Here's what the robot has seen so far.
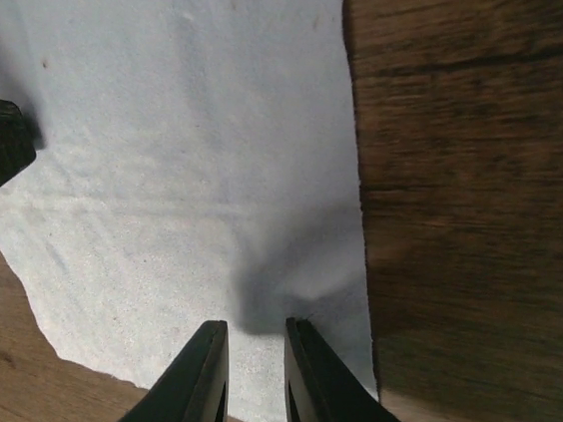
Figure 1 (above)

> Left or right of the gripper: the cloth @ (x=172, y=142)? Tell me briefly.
Left!
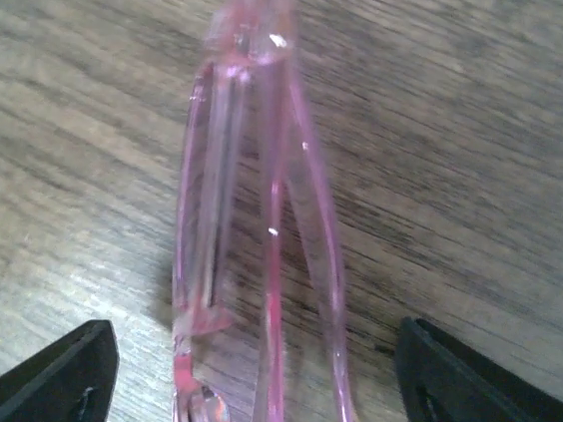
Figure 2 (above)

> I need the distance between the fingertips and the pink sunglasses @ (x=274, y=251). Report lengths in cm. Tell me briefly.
That's about 2.3 centimetres.
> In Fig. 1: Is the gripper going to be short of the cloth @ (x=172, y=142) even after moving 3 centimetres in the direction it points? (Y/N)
N.
